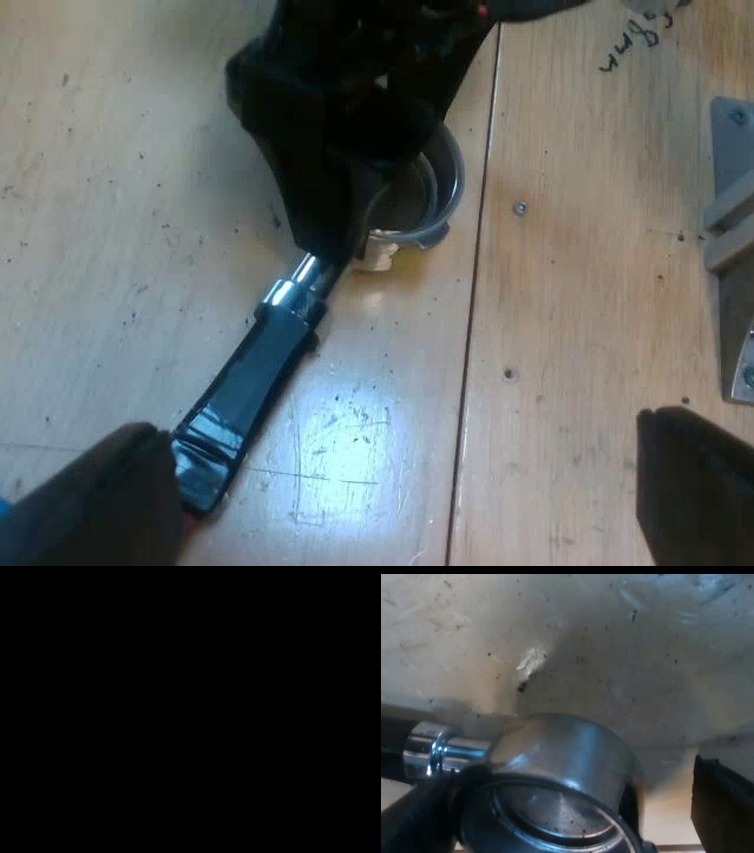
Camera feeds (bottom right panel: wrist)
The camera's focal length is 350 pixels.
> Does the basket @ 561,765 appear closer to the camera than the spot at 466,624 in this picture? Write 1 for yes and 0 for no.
1
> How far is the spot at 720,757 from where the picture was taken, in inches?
about 4.7 inches
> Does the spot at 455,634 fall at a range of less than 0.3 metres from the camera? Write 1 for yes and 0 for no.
1
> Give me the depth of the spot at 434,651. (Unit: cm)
about 13.5 centimetres
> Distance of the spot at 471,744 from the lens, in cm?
about 13.6 centimetres
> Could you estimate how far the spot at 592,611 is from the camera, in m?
about 0.110 metres
